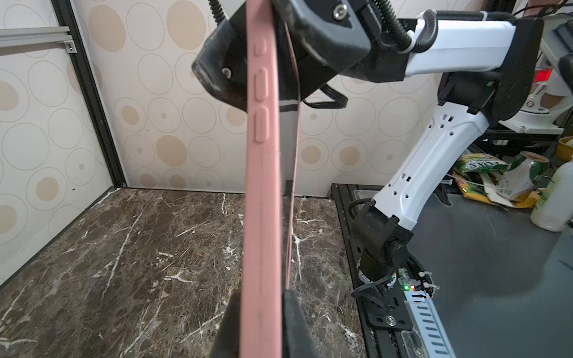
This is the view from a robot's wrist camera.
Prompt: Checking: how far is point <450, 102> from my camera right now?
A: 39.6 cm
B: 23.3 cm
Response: A

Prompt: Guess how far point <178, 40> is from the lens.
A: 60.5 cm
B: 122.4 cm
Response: A

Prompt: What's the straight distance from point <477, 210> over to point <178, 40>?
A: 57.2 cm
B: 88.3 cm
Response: B

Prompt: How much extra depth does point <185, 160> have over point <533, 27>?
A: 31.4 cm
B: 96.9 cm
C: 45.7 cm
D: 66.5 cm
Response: C

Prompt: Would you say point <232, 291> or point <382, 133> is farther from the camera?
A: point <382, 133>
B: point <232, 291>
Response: A

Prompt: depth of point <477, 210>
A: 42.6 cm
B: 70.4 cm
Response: B

